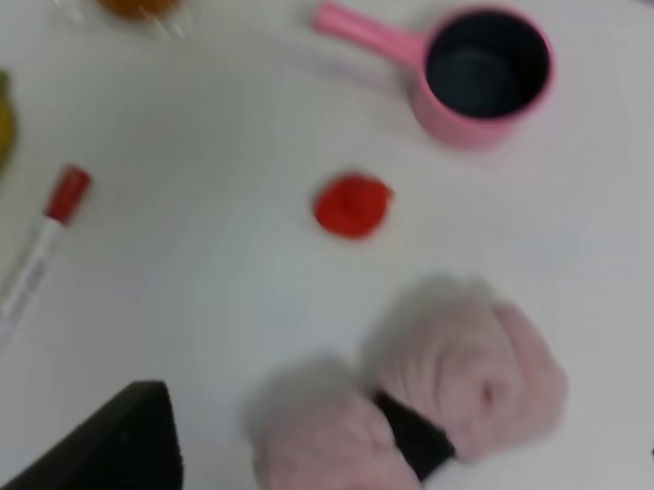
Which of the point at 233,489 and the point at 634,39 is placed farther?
the point at 634,39

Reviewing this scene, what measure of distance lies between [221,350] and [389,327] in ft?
0.367

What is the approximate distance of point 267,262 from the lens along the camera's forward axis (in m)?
0.481

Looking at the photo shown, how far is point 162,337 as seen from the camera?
0.462 m

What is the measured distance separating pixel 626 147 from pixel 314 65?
236 mm

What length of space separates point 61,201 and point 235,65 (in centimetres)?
15.6

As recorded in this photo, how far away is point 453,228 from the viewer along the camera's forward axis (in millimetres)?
495

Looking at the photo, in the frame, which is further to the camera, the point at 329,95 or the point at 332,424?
the point at 329,95

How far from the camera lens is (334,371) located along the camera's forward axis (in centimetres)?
46.0

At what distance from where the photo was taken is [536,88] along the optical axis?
1.550ft

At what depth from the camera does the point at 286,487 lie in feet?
1.241

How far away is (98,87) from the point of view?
511 mm

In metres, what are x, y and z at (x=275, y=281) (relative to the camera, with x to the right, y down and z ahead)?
(-0.035, 0.025, 0.477)

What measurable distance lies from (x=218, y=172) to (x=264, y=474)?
212 mm

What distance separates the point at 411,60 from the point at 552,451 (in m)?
0.269

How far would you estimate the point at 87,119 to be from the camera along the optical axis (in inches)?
19.82

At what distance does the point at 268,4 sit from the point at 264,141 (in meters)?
0.112

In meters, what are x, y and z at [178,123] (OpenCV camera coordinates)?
(-0.105, -0.085, 0.507)

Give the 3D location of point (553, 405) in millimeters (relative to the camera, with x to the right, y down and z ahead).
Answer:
(132, 94, 411)

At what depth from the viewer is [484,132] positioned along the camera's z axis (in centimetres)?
47.2
